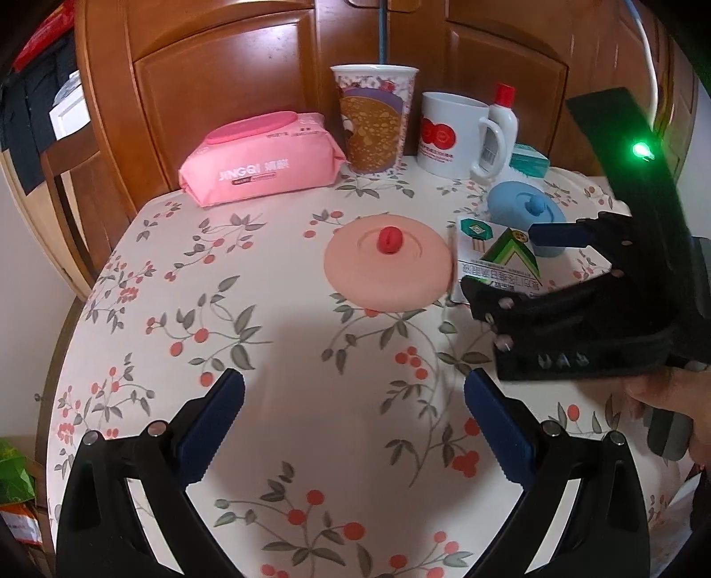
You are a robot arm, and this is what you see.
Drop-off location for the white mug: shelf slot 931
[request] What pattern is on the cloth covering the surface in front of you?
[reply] It has a pattern of leafy sprigs with red berries on a pale background.
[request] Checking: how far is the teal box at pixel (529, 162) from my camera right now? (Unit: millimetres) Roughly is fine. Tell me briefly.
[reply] 298mm, roughly.
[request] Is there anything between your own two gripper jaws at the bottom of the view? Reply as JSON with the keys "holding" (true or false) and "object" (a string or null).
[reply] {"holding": false, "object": null}
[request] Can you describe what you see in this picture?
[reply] A table with a floral cloth holds a pink wipes pack, a paper cup, a white mug, a white bottle with a red cap, round peach and blue lids and small boxes, while a second black gripper with a green light reaches in from the right.
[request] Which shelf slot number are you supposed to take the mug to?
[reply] The mug should go to shelf slot 931.
